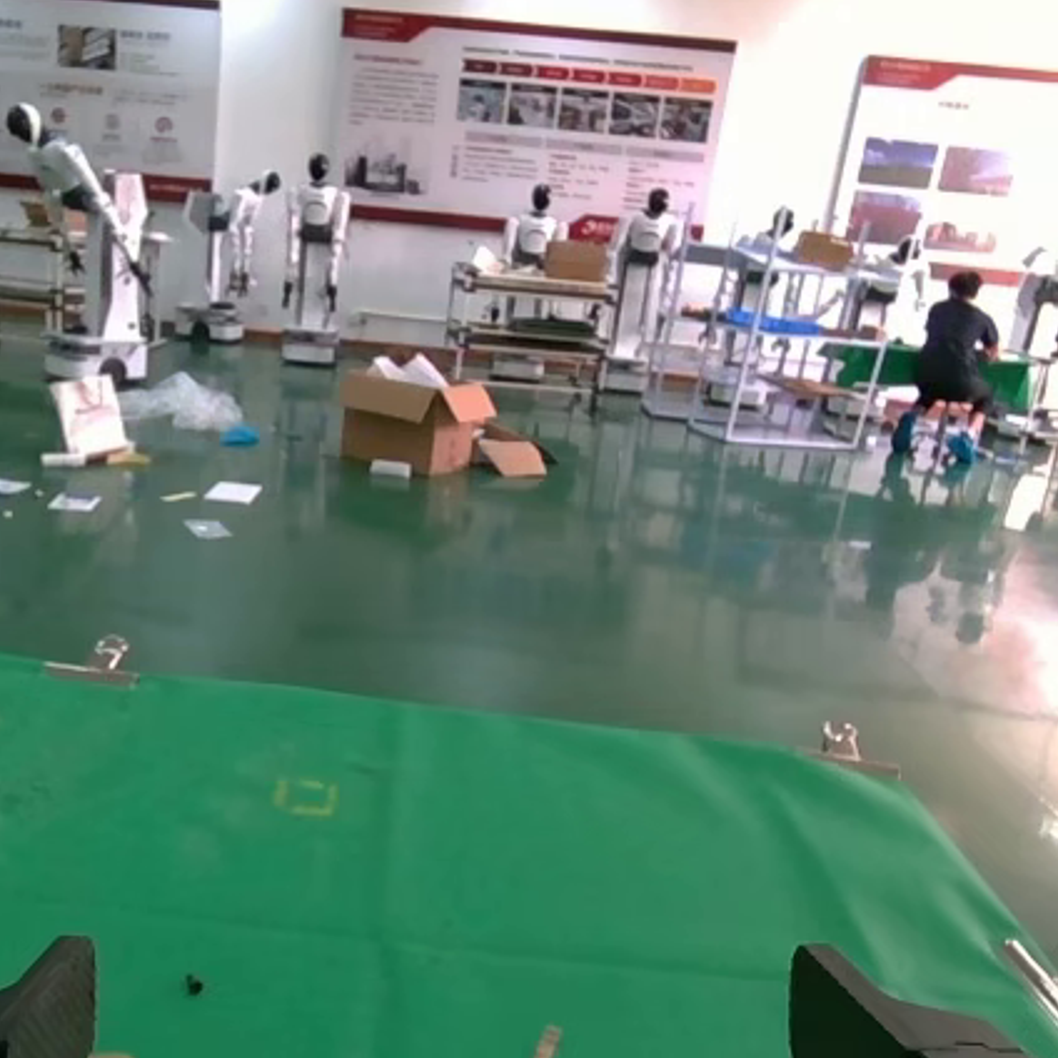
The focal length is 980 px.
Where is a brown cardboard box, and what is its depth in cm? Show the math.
Position in the image: (405, 422)
Edges: (344, 420), (473, 432)
Size in the image = √((473 − 344)² + (432 − 420)²) = 130 px
Real size ≈ 57.7 cm
Depth = focal length × real size ÷ size in the image = 980 × 57.7 ÷ 130 = 435.0 cm
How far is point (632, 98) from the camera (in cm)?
607.8
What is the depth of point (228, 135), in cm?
664.5
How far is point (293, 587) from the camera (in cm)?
320.3
